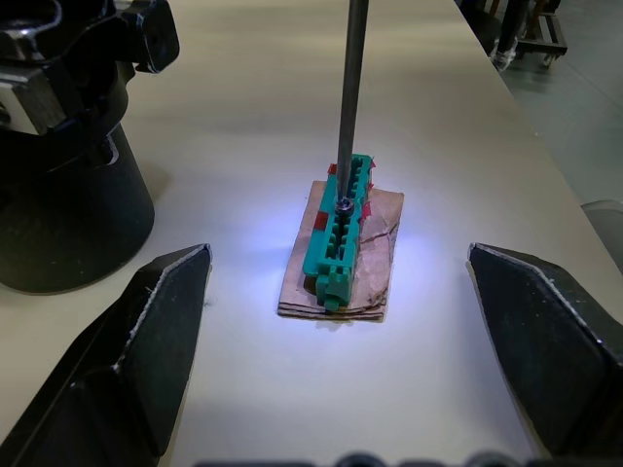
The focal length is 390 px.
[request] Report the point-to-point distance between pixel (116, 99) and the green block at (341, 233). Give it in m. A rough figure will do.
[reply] 0.06 m
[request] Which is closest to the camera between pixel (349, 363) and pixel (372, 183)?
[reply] Pixel (349, 363)
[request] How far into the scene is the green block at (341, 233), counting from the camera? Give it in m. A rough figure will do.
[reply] 0.10 m
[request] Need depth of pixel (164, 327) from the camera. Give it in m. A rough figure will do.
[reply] 0.07 m
